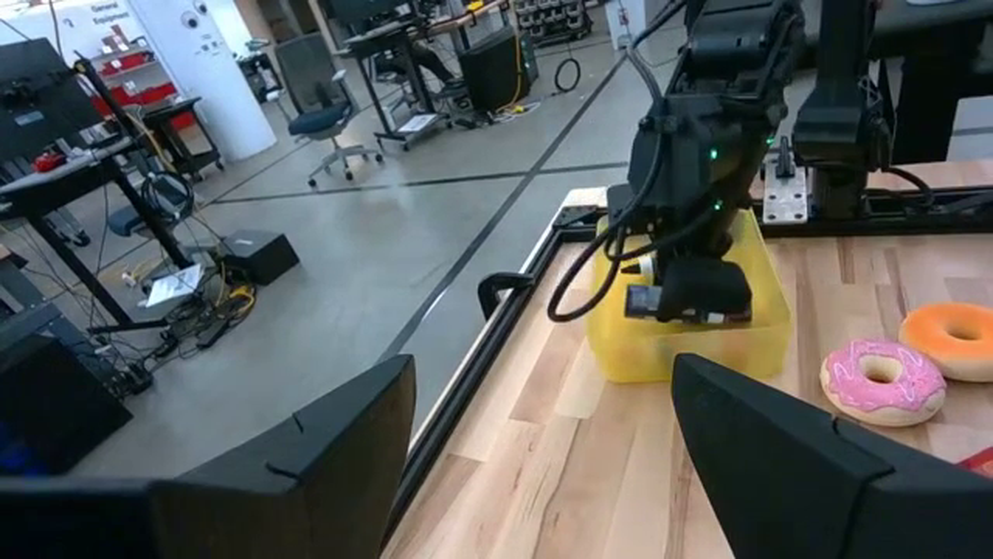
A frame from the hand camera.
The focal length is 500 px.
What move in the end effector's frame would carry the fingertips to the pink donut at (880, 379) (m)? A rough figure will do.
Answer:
0.31 meters right / 0.16 meters down / 0.27 meters forward
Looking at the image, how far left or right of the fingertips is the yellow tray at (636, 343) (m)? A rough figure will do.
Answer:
0.12 meters right
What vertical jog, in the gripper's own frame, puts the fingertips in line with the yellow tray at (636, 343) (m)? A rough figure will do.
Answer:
0.16 meters down
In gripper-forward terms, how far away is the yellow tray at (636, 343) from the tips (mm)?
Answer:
339 millimeters
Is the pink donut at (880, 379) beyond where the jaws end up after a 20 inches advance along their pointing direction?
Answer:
no
